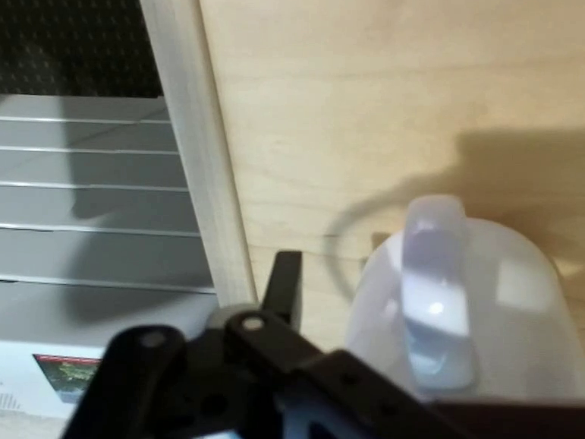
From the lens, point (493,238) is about 201mm away.
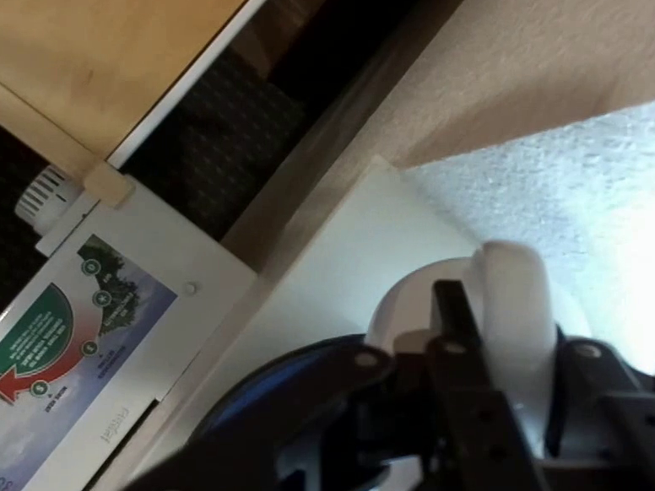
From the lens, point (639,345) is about 324mm away.
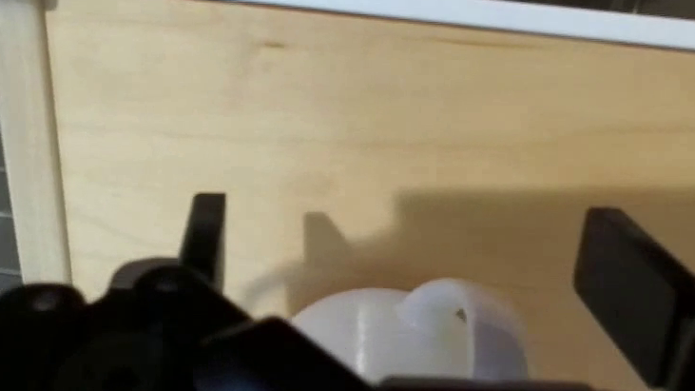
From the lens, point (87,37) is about 215mm away.
